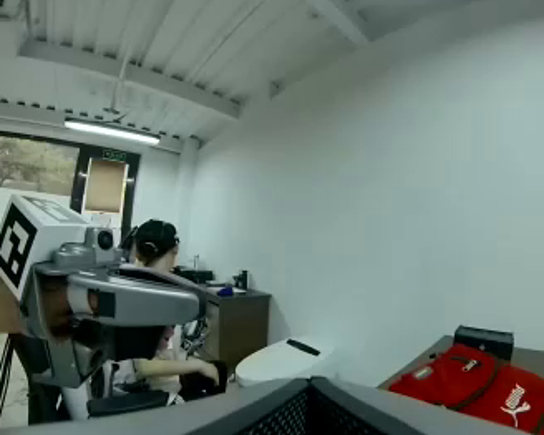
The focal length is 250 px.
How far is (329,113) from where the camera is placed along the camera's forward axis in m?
1.890

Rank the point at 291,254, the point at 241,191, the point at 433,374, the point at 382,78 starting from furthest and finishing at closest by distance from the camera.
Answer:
1. the point at 241,191
2. the point at 291,254
3. the point at 382,78
4. the point at 433,374

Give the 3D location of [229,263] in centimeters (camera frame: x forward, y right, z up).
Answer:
(277.9, -47.7, -49.9)

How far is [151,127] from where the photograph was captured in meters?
4.088

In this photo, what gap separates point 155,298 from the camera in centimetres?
17.5

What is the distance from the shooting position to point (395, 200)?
1.317 meters

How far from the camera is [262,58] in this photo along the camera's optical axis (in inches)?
91.95

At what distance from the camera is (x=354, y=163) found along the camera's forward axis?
160.6 centimetres

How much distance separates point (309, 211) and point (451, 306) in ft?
3.866

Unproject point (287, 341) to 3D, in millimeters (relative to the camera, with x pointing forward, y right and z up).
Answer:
(1545, 89, -822)

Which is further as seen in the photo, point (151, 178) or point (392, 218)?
point (151, 178)

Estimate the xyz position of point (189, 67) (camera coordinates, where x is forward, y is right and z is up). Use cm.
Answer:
(257.1, -90.3, 161.4)

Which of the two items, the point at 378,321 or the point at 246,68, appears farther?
the point at 246,68

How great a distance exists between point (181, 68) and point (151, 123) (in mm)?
1679

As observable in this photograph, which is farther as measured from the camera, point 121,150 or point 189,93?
point 121,150

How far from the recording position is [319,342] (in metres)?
1.480

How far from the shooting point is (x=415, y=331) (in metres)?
1.069

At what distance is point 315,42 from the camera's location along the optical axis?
6.558 ft

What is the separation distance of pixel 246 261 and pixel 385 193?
5.124 feet

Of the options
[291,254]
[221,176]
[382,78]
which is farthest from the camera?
[221,176]

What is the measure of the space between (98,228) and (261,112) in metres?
2.807

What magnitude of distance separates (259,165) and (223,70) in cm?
111.7

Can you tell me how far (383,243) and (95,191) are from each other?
4.509m
